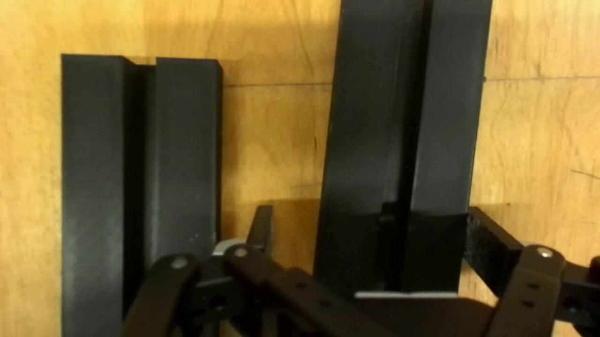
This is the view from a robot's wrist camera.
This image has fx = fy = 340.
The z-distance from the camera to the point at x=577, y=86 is 6.4 inches.
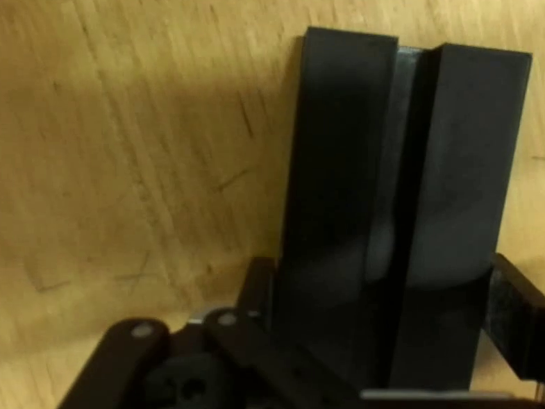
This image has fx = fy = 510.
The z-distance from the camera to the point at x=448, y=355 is 6.0 inches.
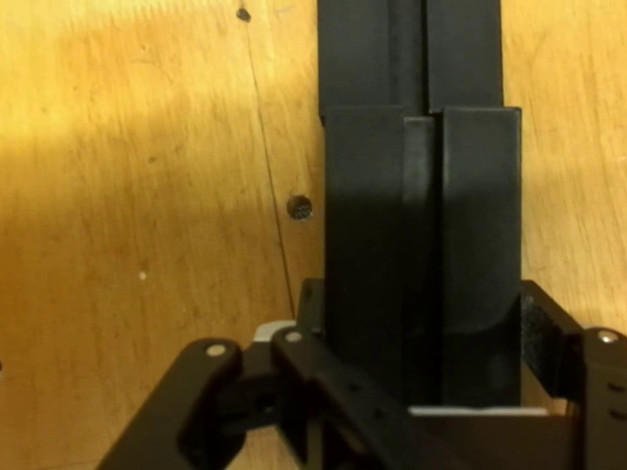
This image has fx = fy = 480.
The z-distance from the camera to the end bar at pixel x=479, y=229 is 5.9 inches.
